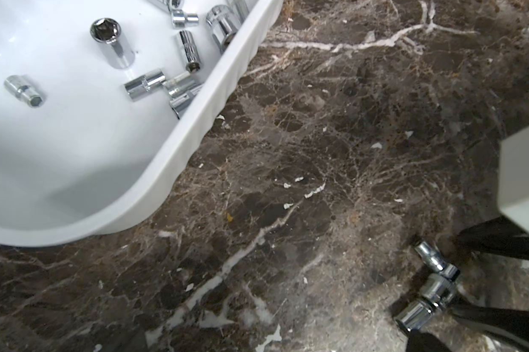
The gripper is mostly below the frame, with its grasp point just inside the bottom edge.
What lateral offset separates the chrome socket at 105,30 from the gripper's fingertips? Measure in centimeters. Return JSON. Use signs: + is right.
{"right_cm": -11}
What is the Euclidean distance from the gripper fingertips to the white storage box at 59,172? Measure in centimeters. Return JSON.
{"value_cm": 16}
how much distance between gripper fingers and the small socket at 17,85
Measure in centimeters. Return JSON.
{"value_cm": 21}
Ignoring left-right and up-down, how far ahead of the fingers along the gripper's axis is the chrome socket at 105,30? Measure in centimeters. Return JSON.
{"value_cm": 13}
From the hand camera, give the chrome socket at 105,30's vertical offset from the gripper centerline. Measure in centimeters. Return JSON. Positive means down.
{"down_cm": -9}
